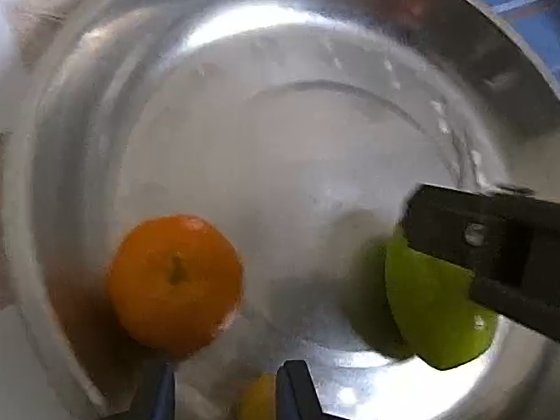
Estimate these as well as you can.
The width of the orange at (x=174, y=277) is 37 mm.
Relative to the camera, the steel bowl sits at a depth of 202 mm.
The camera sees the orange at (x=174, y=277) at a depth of 139 mm.
